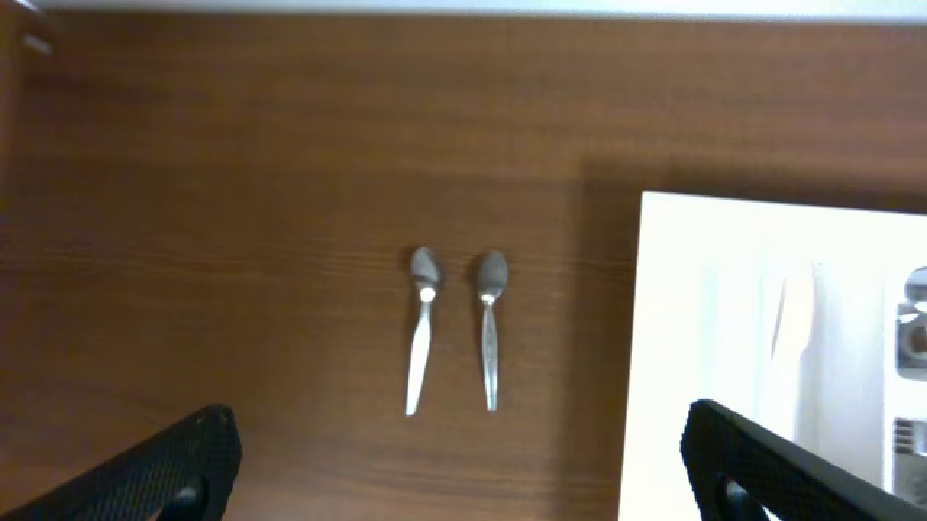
The horizontal offset in the image from the tool tip to the long shiny metal handle at pixel (423,330) is 3.4 cm to the left.
In the gripper's forward direction, the gap from the tips to the long shiny metal handle at pixel (423,330) measures 25.4 cm.
The fingertips would come level with the metal spoon at pixel (494,268) after a forward move of 27.7 cm.
From the hand's current position, the metal spoon at pixel (494,268) is to the right.
